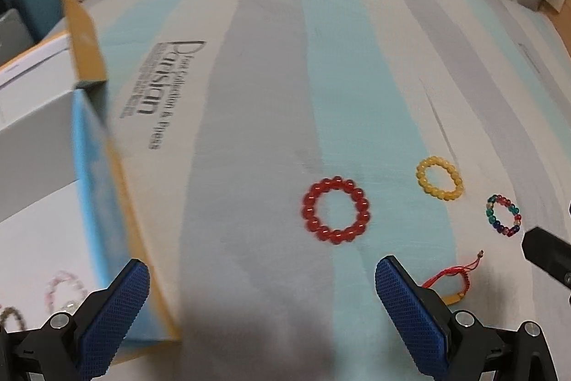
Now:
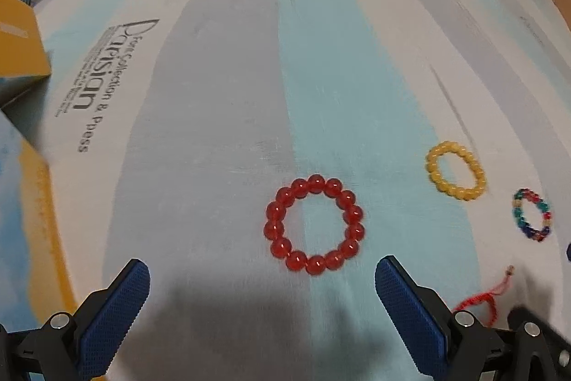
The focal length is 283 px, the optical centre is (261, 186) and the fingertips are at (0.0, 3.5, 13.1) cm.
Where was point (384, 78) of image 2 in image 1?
[390, 105]
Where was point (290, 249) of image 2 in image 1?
[319, 224]
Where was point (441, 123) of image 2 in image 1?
[431, 142]
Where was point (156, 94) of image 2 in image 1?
[213, 107]
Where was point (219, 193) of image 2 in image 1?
[268, 186]
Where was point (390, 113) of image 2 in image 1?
[393, 134]
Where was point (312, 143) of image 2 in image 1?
[336, 153]
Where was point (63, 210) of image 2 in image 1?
[139, 194]
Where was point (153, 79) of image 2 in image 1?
[208, 95]
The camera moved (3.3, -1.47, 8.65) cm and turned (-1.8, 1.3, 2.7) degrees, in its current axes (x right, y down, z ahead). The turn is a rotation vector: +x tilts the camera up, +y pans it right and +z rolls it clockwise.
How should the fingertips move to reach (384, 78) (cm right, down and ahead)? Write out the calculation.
Match in image 1: (390, 105)
Lens distortion: too large to triangulate
Depth ≈ 27.9 cm
Right of the camera ≈ 13.8 cm
Down from the camera ≈ -12.0 cm
Offset = (right, down, depth) - fingertips = (13.8, -12.0, 27.9) - (0.0, 3.5, 13.1) = (13.8, -15.5, 14.8) cm
Between the fingers? no
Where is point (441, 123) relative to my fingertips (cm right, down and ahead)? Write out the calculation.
Match in image 1: (431, 142)
Lens distortion: too large to triangulate
Depth ≈ 24.6 cm
Right of the camera ≈ 18.7 cm
Down from the camera ≈ -6.5 cm
Offset = (right, down, depth) - fingertips = (18.7, -6.5, 24.6) - (0.0, 3.5, 13.1) = (18.7, -10.0, 11.5) cm
Between the fingers? no
